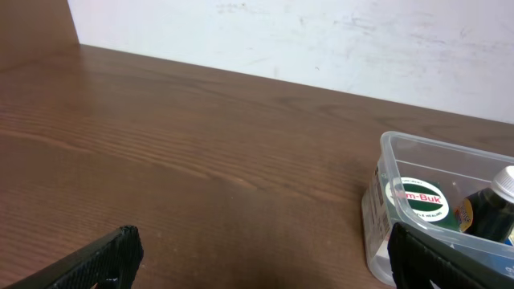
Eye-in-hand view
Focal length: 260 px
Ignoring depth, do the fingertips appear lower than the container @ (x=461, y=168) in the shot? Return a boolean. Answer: true
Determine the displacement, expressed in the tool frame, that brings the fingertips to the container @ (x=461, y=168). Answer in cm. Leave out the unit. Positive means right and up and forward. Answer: 23, -8, 18
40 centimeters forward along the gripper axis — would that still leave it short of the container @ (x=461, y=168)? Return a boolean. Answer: false
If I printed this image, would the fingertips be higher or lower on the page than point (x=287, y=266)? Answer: higher
